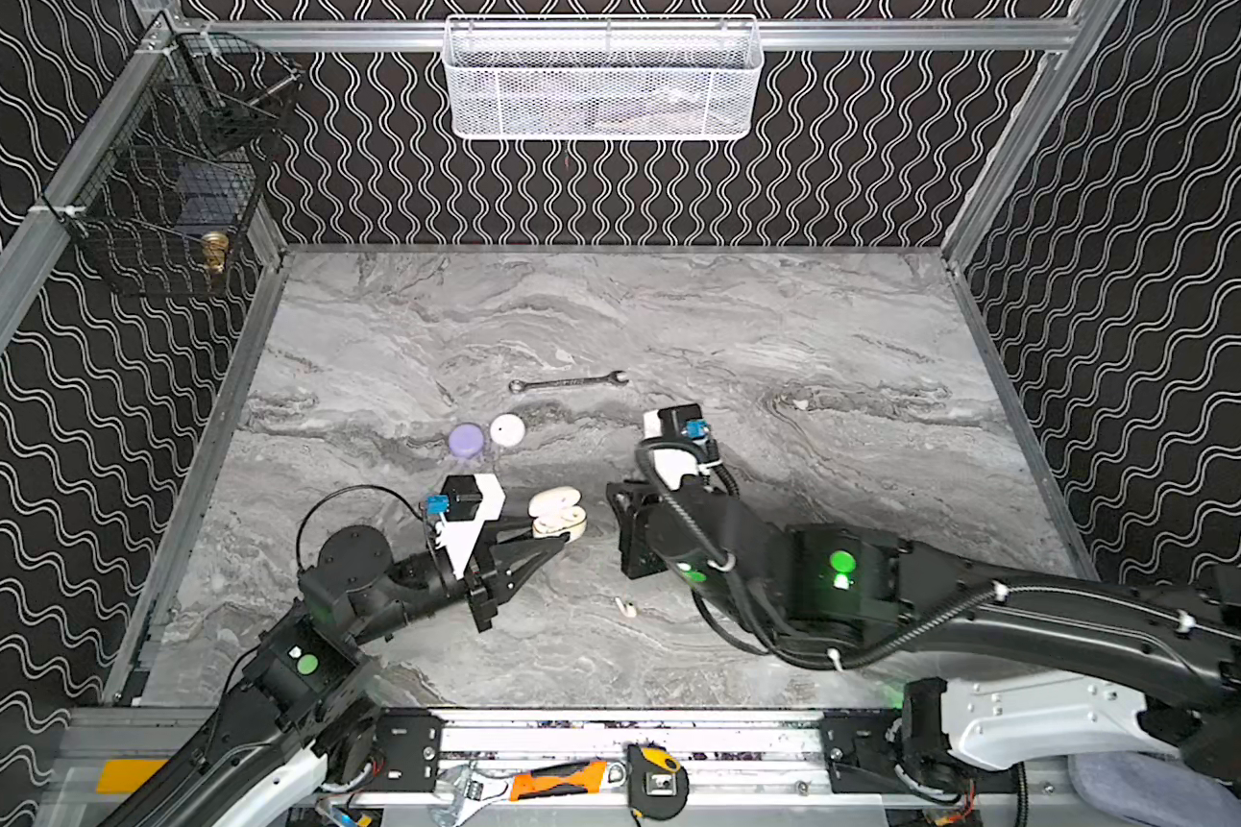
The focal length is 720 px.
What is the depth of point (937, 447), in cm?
99.9
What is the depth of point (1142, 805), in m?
0.71
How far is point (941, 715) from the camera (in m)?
0.65
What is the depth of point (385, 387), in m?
1.06
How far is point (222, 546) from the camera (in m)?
0.91
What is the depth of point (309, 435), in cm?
101.0
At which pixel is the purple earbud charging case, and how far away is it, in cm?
(467, 440), 98.2 cm
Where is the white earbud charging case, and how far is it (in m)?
(501, 424), 1.004 m
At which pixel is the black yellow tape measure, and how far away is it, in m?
(652, 774), 0.722 m
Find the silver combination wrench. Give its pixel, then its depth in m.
(616, 377), 1.061 m
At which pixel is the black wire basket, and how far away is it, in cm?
(168, 203), 94.9 cm
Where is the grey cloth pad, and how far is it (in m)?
(1146, 790), 0.718 m
